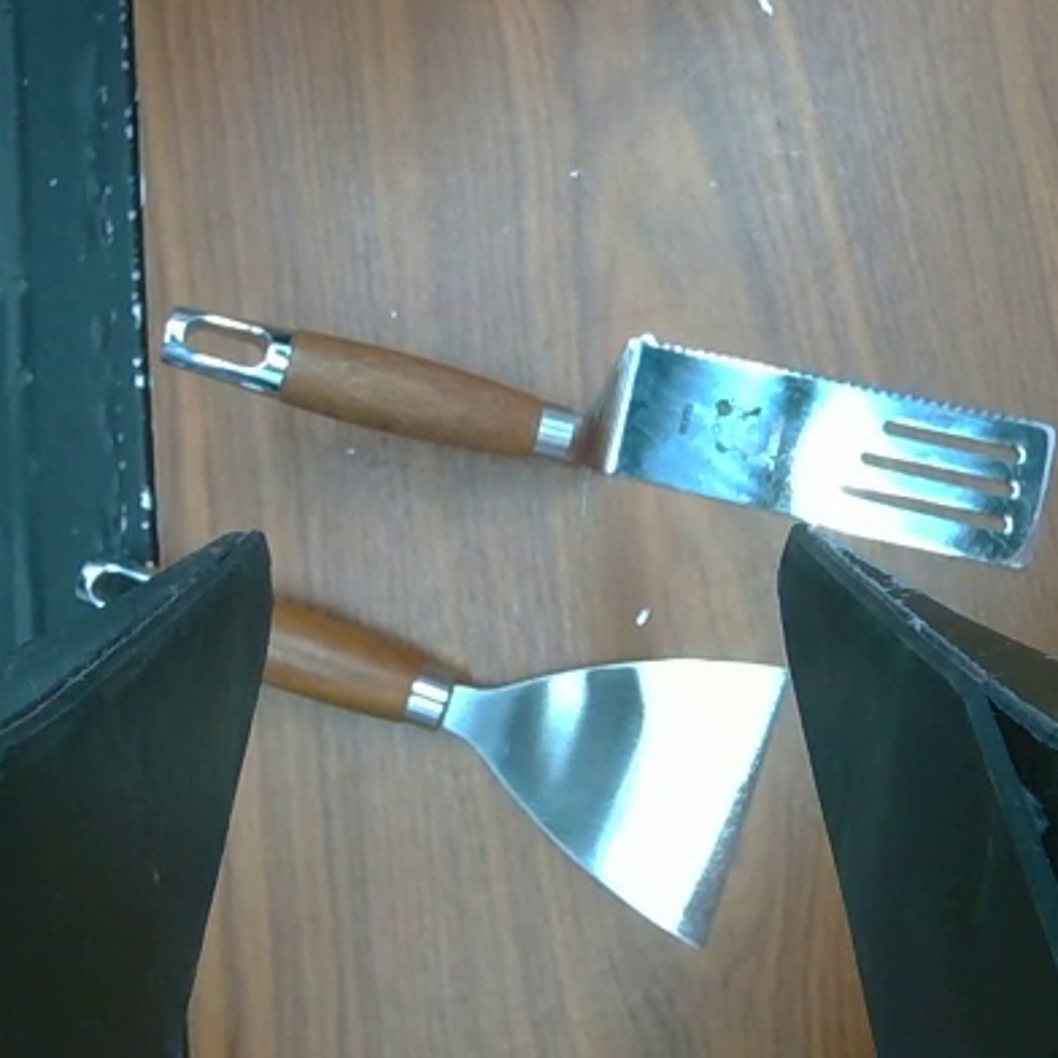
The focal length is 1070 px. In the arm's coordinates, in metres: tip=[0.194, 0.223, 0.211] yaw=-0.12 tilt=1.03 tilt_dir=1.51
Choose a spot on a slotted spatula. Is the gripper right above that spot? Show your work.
Slotted spatula: pixel (862, 462)
Where the gripper would land: (582, 575)
Offset right in the image ≈ 0.089 m
Offset up in the image ≈ 0.036 m
Image right, in the arm's axes = (cos(yaw), sin(yaw)) = (cos(-0.12), sin(-0.12)) = (0.993, -0.120)
Image up, in the arm's axes = (-sin(yaw), cos(yaw)) = (0.120, 0.993)
Move = offset right × image right + offset up × image up = 0.089 × (0.993, -0.120) + 0.036 × (0.120, 0.993) = (0.093, 0.025) m
New position = tip + move = (0.194, 0.223) + (0.093, 0.025) = (0.287, 0.248) m
Length of the move = √(0.093² + 0.025²) = 0.096 m
Lined up (within 0.02 m)? 0.096 ≥ 0.02, so no
